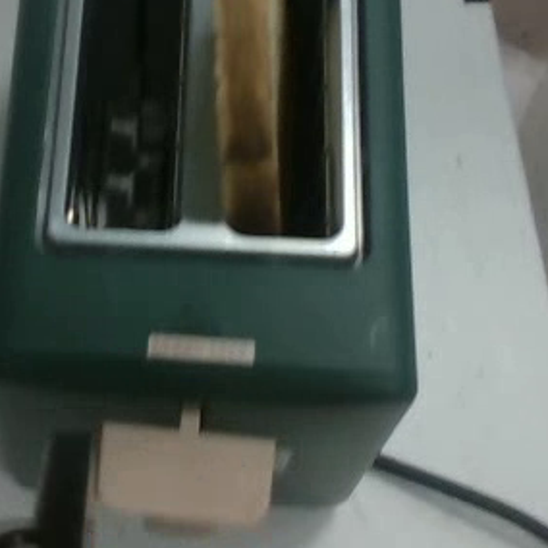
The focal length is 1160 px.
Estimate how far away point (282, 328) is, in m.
0.334
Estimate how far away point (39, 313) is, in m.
0.335
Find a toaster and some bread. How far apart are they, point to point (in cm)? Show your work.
Toaster: pixel (195, 313), depth ≈ 33.5 cm
Bread: pixel (249, 53), depth ≈ 31.4 cm
Gap across the image ≈ 7.3 cm
Depth gap = 33.5 − 31.4 = 2.1 cm
Straight-line distance = √(gap across the image² + depth gap²) = √(7.3² + 2.1²) = 7.6 cm
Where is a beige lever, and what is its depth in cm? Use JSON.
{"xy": [184, 477], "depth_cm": 33.0}
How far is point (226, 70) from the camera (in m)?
0.317
